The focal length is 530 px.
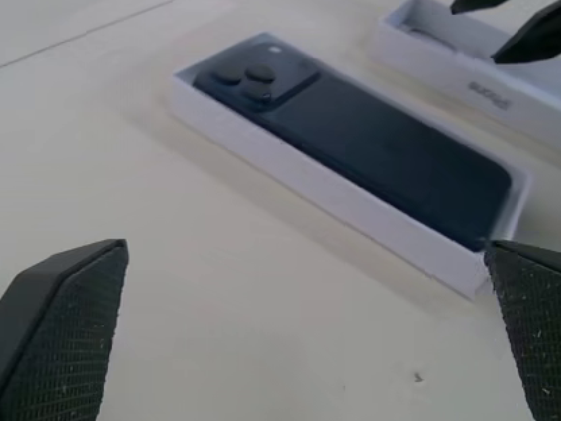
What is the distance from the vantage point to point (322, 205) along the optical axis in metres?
0.251

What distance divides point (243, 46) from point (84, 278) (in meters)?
0.244

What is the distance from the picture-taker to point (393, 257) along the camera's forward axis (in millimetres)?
240

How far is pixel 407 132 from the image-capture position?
285mm

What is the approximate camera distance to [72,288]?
7.4cm

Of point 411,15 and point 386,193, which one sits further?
point 411,15

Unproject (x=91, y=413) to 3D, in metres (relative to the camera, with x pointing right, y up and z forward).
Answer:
(-0.029, -0.031, 0.079)

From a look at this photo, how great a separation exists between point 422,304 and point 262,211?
79mm

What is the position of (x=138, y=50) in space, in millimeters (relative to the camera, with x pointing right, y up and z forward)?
(-84, 94, 307)

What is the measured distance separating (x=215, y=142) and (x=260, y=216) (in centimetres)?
5.4

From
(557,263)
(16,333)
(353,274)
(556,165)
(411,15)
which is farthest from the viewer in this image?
(411,15)

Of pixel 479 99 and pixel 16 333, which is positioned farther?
pixel 479 99

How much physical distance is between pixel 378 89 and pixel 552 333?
0.294 meters

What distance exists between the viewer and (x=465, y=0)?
1.206 feet

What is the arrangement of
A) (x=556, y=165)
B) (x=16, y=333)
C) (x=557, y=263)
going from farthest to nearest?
(x=556, y=165)
(x=557, y=263)
(x=16, y=333)

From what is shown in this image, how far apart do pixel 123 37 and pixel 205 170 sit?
0.407 ft

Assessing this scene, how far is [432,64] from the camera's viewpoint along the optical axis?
38.0cm

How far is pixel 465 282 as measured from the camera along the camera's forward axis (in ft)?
0.758

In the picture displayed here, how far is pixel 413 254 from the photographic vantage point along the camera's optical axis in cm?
23.8

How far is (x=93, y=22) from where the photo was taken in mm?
317

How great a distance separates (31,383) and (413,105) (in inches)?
12.83

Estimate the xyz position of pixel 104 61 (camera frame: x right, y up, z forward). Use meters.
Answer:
(-0.098, 0.083, 0.290)

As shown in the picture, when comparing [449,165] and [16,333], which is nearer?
[16,333]
